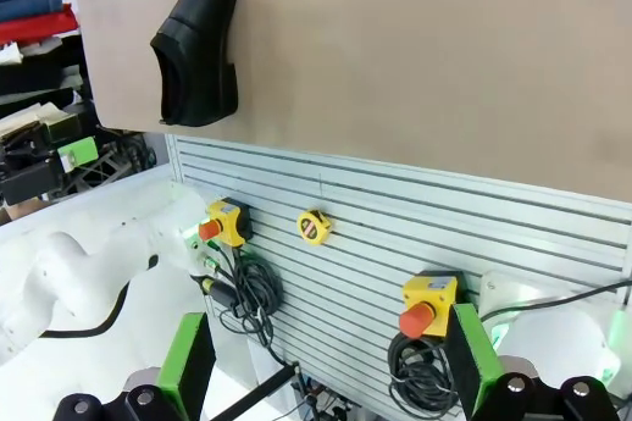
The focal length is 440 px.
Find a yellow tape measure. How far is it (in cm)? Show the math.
Pixel: (315, 226)
Edge pixels: (301, 214), (325, 238)
Apparent span = sqrt((325 - 301)^2 + (238 - 214)^2) = 34 px
Real span: about 5.9 cm
Depth = focal length * real span / apparent span = 440 * 5.9 / 34 = 76.4 cm
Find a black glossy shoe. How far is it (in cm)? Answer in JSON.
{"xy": [190, 42], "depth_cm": 48.7}
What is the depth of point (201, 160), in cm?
97.1
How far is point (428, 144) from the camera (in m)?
0.406
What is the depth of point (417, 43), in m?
0.375
